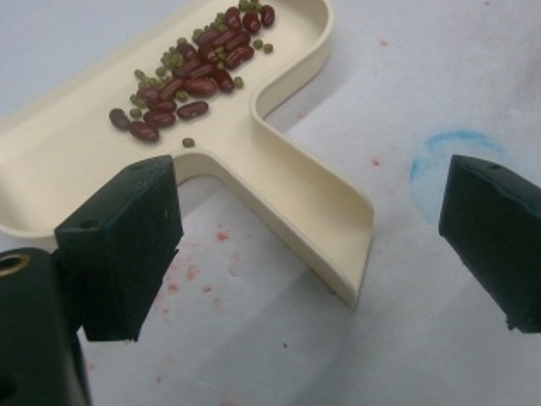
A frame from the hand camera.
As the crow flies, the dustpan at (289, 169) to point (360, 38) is 9 cm.
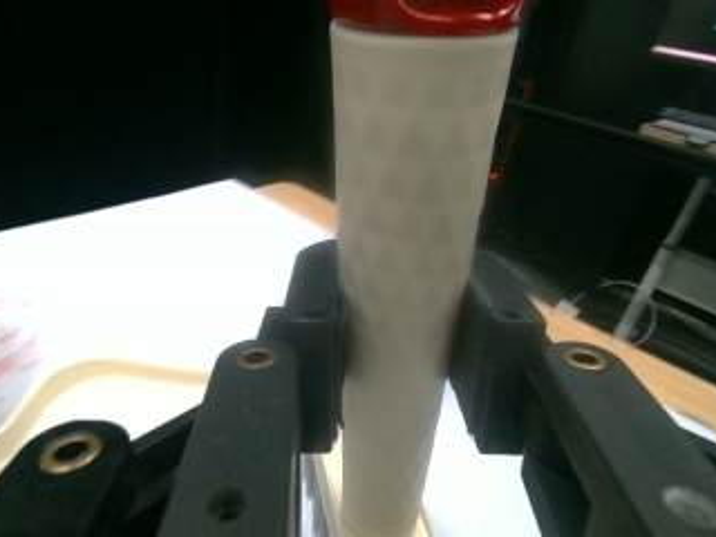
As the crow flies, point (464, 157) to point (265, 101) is 145 cm.
